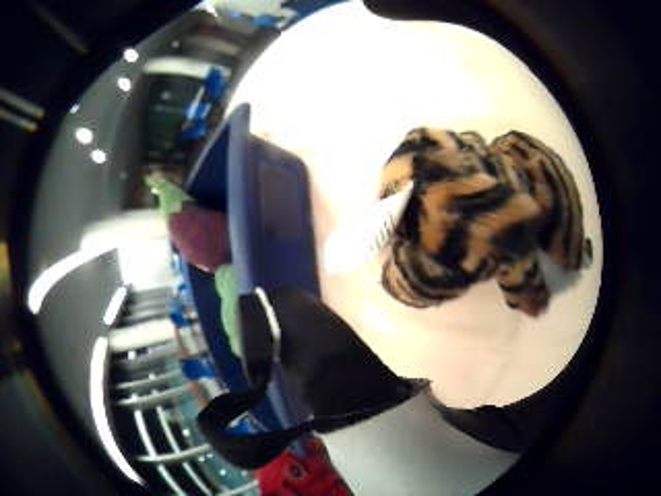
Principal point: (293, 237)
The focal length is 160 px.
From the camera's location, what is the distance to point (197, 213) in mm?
211

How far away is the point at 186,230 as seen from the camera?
199 millimetres

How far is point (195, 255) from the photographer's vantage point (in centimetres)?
20.5

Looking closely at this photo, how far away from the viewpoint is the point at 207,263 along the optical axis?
21.1 centimetres

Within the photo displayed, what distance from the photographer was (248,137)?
111 mm

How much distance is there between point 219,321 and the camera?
0.27 meters
